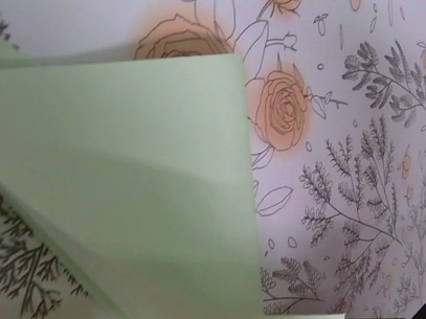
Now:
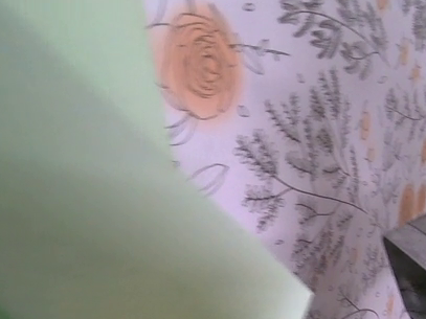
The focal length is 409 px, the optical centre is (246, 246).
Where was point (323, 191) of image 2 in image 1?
[366, 220]
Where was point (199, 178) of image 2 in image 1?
[271, 196]
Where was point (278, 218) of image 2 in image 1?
[328, 237]
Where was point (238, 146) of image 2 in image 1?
[302, 174]
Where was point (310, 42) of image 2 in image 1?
[365, 94]
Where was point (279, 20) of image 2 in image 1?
[342, 77]
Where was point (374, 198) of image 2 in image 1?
[410, 232]
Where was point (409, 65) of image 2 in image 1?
out of view
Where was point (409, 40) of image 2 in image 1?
out of view
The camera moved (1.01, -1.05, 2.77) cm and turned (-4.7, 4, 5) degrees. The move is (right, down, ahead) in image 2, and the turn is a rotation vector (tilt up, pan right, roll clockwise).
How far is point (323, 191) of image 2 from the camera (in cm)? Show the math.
In image 1: (366, 220)
Lens distortion: small
Corrected for the turn = (366, 220) rotated by (4.7, -4, -5) degrees = (332, 178)
Parallax in y = 178 - 191 = -13 px
Pixels from centre = 178 - 246 = -68 px
Depth = (focal length · move down - pixels from centre · move ahead) / parallax = (409 · (-1.05) - (-68) · 2.77) / (-13) = (-429.45 - (-188.36)) / (-13) = -241.09 / (-13) = 18.5 cm
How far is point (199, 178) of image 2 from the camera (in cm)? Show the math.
In image 1: (271, 196)
Lens distortion: small
Corrected for the turn = (271, 196) rotated by (4.7, -4, -5) degrees = (237, 161)
Parallax in x = 237 - 199 = 38 px
Pixels from centre = 237 - 246 = -9 px
Depth = (focal length · move right - pixels from centre · move ahead) / parallax = (409 · 1.01 - (-9) · 2.77) / 38 = (413.09 - (-24.93)) / 38 = 438.02 / 38 = 11.5 cm
